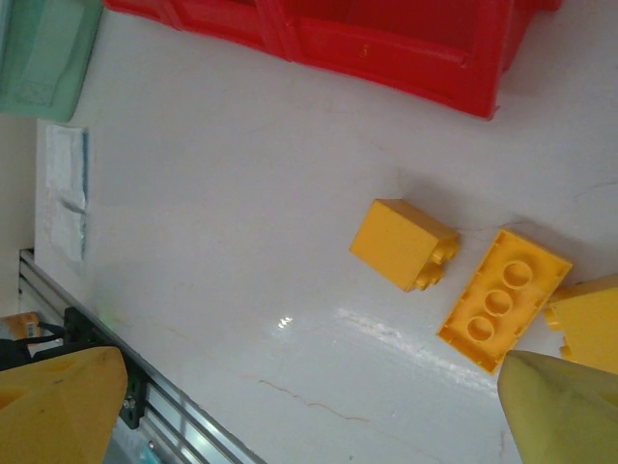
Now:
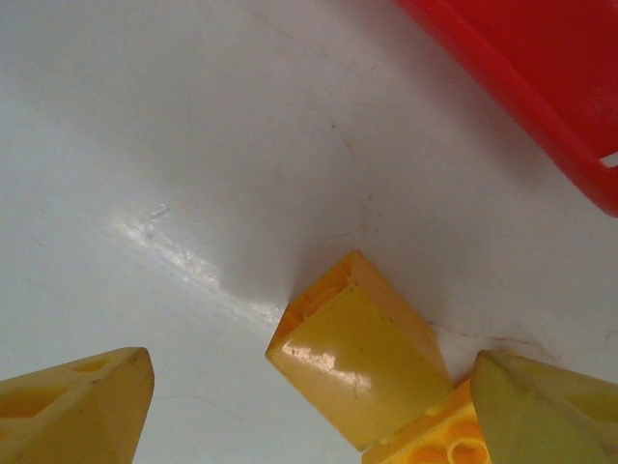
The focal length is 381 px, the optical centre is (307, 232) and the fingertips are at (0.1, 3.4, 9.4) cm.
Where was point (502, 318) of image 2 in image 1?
[497, 212]
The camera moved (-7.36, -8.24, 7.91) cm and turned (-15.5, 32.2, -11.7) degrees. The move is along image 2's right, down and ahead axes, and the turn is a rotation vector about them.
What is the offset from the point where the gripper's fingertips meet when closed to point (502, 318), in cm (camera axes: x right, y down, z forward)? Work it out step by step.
Match in image 1: (497, 212)
Lens distortion: small
With the camera's turn undone = (497, 212) rotated by (15.5, -32.2, 11.7) degrees = (282, 126)
Disparity in x = 282 - 502 = -220 px
Pixels from centre = 282 - 307 = -25 px
Depth = (focal length * move right - pixels from centre * move ahead) / disparity = (381 * (-7.36) - (-25) * 7.91) / (-220) = (-2804.16 - (-197.75)) / (-220) = -2606.41 / (-220) = 11.8 cm
Right of the camera = (x - centre x) * depth / focal length = (502 - 307) * 11.8 / 381 = 6.0 cm
Down from the camera = (y - centre y) * depth / focal length = (318 - 232) * 11.8 / 381 = 2.7 cm
From the fingertips = (right, down, depth) - fingertips = (6.0, 2.7, 11.8) - (0.1, 3.4, 9.4) = (5.9, -0.7, 2.4) cm
Between the fingers? no
